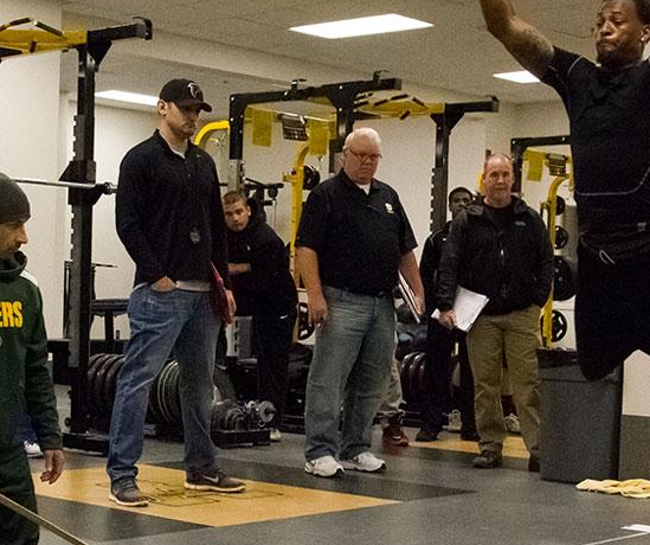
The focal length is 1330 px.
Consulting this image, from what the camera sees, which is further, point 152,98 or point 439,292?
point 152,98

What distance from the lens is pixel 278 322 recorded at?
322 inches

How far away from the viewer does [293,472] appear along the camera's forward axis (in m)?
6.71

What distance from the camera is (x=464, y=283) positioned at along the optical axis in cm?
716

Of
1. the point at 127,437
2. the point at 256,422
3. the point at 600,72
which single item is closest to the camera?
the point at 600,72

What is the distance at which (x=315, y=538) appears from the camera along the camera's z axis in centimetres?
486

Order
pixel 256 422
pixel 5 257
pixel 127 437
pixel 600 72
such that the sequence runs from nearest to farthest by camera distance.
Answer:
pixel 600 72 → pixel 5 257 → pixel 127 437 → pixel 256 422

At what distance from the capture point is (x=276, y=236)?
26.9 ft

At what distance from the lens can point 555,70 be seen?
10.9ft

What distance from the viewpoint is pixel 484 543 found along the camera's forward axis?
4836mm

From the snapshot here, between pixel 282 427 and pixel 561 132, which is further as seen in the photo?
pixel 561 132

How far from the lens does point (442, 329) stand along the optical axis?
331 inches

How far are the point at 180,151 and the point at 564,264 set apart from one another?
491cm

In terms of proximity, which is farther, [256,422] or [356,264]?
[256,422]

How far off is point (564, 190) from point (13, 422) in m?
13.0

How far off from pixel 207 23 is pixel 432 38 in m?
2.01

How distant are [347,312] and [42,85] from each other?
5350 millimetres

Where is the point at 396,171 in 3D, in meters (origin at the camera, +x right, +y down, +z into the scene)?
(0.86, -1.22, 16.17)

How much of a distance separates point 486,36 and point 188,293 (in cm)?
706

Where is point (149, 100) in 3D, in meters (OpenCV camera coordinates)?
(-2.11, -2.08, 16.39)

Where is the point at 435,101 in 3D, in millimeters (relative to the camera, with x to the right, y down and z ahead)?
(1238, -1920, 15015)

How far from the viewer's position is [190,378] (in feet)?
18.6

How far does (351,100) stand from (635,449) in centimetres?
356
